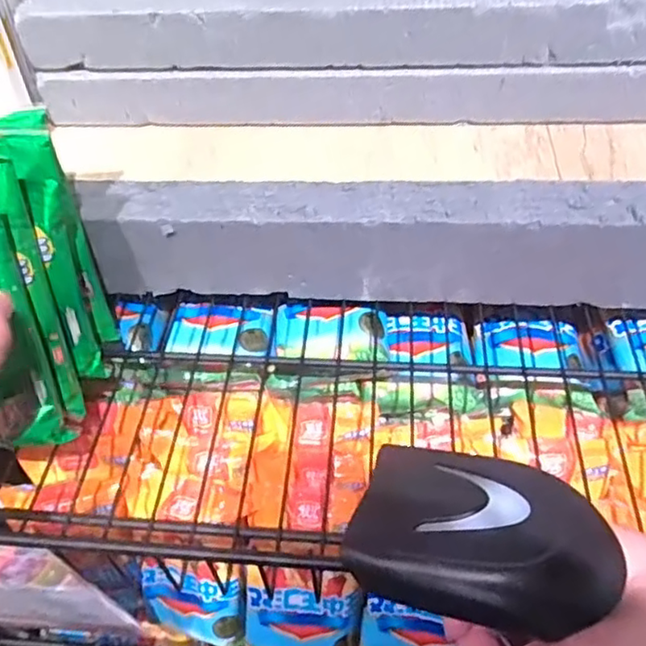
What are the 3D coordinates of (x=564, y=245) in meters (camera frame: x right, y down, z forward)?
(0.184, -0.059, 0.467)

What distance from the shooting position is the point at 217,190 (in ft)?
1.640

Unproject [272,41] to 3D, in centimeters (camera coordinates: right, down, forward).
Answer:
(-4.1, -22.9, 49.9)

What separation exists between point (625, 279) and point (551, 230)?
87 mm

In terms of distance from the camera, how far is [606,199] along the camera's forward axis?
0.464m

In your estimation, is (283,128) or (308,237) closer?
(308,237)

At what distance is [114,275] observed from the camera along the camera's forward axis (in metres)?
0.549

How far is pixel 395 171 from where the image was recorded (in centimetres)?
49.5

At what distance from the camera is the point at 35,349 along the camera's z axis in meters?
0.432

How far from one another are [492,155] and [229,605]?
1.510ft

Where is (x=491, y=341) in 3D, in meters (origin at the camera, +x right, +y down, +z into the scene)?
(0.163, 0.018, 0.593)

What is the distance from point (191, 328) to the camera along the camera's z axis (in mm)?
590

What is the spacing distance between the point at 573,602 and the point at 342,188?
35.2 centimetres

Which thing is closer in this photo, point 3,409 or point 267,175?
point 3,409

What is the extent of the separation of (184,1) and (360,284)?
0.889ft

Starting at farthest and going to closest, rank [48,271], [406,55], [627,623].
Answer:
[406,55]
[48,271]
[627,623]

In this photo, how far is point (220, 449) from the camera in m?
0.558

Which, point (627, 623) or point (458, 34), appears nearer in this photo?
point (627, 623)

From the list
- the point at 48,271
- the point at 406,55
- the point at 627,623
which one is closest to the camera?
the point at 627,623

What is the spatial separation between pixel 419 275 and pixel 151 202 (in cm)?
22.9

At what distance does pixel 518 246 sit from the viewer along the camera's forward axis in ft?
1.567

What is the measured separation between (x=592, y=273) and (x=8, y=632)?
1.970 ft

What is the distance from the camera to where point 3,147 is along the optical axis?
41.5 cm
